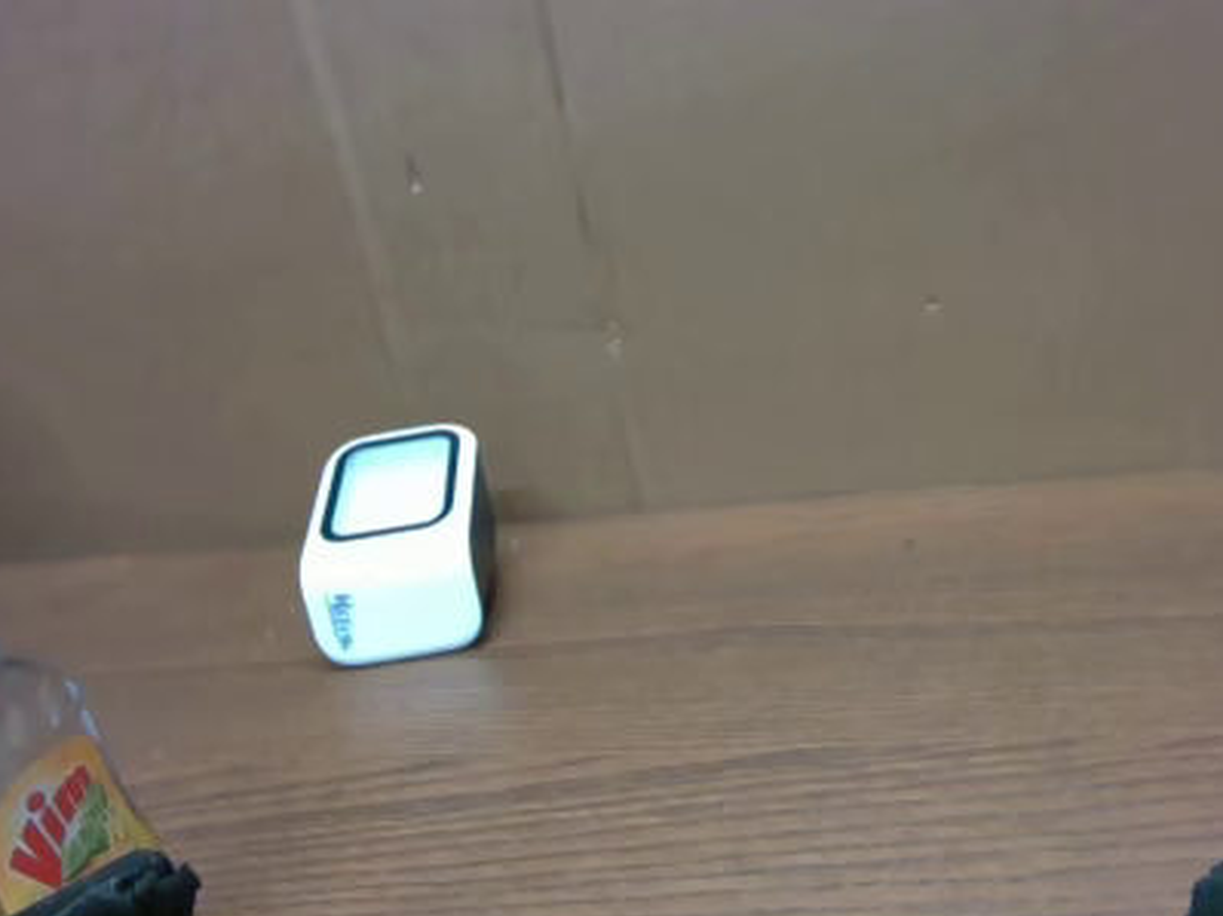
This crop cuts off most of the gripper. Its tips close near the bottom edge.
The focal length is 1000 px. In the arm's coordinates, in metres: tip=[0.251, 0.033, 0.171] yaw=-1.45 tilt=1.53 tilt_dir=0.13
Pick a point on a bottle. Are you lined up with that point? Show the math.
Bottle: pixel (4, 816)
Where the gripper would land if it went straight down: below the picture
Error right in the picture ≈ -0.209 m
Error up in the picture ≈ 0.136 m
Picture right, in the arm's axes = (cos(yaw), sin(yaw)) = (cos(-1.45), sin(-1.45)) = (0.121, -0.993)
Picture up, in the arm's axes = (-sin(yaw), cos(yaw)) = (0.993, 0.121)
Move = error right · picture right + error up · picture up = -0.209 · (0.121, -0.993) + 0.136 · (0.993, 0.121) = (0.110, 0.224) m
New position = tip + move = (0.251, 0.033) + (0.110, 0.224) = (0.361, 0.257) m
Length of the move = √(0.110² + 0.224²) = 0.250 m
Lined up (within 0.02 m)? 0.250 ≥ 0.02, so no
